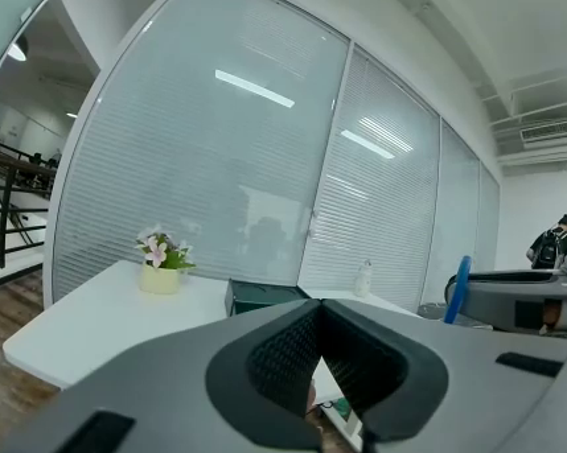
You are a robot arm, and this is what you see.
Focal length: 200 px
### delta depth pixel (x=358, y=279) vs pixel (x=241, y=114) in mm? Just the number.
184

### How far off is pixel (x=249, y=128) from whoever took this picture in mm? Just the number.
844

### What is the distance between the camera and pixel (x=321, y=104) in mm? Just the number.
941

